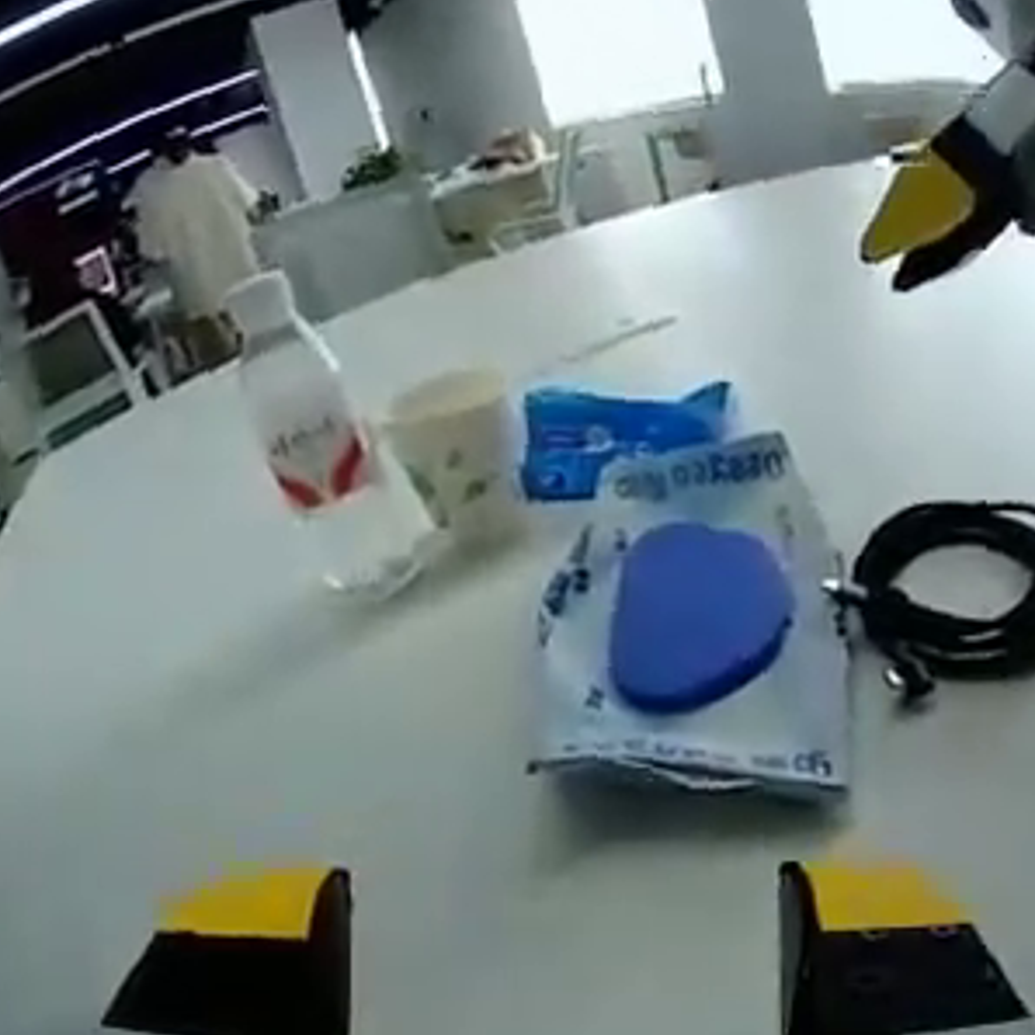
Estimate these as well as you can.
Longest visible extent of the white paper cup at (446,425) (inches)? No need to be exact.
4 inches
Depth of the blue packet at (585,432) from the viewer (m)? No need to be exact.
0.45 metres
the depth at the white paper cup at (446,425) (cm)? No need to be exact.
35 centimetres
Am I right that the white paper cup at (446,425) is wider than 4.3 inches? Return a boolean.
false
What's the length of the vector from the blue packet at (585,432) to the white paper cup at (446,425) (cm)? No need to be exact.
12 centimetres
